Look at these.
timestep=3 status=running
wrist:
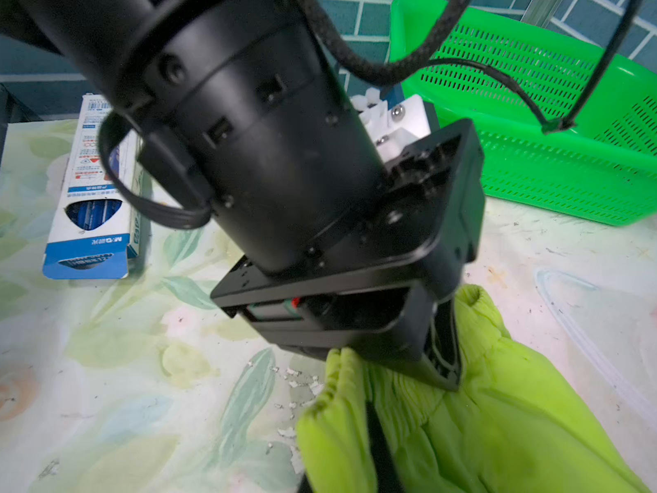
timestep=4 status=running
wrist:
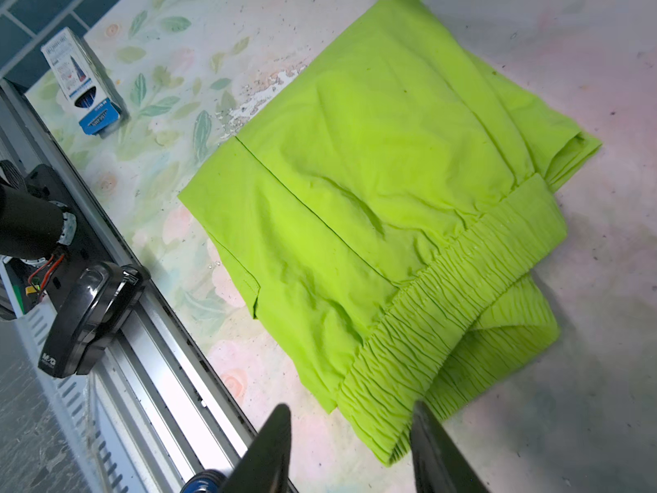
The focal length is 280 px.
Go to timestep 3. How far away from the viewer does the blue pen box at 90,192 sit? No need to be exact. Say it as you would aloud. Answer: Twenty-two centimetres
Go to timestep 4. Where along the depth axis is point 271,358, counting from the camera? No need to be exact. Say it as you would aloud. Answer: Twenty-five centimetres
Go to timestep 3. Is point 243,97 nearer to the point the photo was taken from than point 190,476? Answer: Yes
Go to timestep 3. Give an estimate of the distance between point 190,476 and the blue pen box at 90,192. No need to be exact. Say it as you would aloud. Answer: Twenty centimetres
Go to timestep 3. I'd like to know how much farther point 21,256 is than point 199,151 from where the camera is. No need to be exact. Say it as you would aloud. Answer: Thirteen centimetres
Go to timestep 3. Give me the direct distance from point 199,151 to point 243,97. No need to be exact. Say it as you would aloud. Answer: Two centimetres
